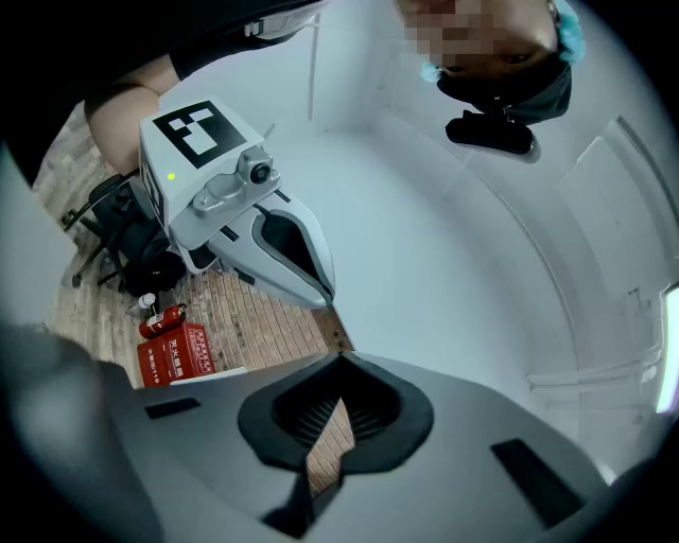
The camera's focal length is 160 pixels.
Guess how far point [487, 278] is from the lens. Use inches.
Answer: 48.4 inches
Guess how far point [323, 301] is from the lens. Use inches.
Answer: 5.0 inches
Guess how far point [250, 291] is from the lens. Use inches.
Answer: 41.6 inches
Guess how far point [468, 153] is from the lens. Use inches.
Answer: 46.5 inches
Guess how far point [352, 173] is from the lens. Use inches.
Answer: 60.8 inches
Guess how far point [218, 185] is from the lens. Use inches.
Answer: 3.5 inches
